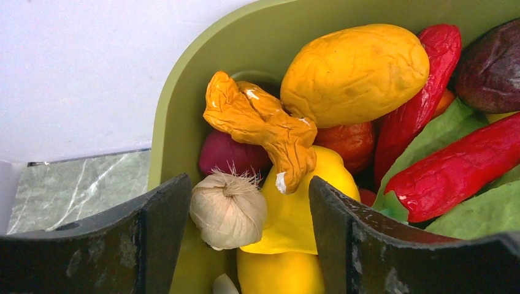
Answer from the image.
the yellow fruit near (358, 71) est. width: 5.6 centimeters
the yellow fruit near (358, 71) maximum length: 8.4 centimeters
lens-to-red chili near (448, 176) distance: 13.7 centimeters
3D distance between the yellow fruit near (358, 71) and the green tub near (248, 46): 7.1 centimeters
